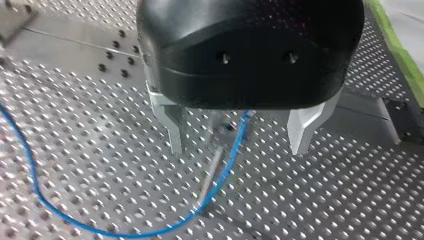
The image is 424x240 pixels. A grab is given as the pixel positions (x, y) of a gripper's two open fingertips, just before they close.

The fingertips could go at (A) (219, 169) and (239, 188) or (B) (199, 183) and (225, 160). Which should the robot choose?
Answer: B

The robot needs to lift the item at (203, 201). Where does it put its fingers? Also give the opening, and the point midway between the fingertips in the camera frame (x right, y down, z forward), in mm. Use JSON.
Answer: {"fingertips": [[206, 156], [230, 177]], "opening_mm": 30, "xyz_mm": [3, 37, 278]}

